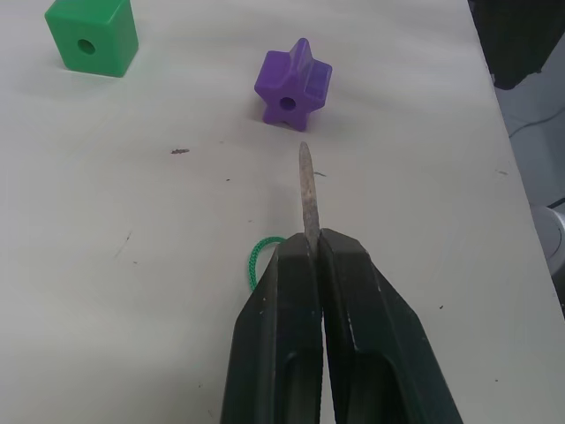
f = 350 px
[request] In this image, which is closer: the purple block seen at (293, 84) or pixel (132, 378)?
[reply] pixel (132, 378)
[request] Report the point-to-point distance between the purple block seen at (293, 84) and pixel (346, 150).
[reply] 0.040 metres
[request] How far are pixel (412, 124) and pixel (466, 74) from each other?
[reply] 0.074 metres
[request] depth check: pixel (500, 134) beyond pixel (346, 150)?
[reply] yes
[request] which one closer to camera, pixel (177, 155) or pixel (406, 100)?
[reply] pixel (177, 155)
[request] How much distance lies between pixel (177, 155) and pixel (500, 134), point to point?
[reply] 0.171 metres
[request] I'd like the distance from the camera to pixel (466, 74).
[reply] 0.219 metres
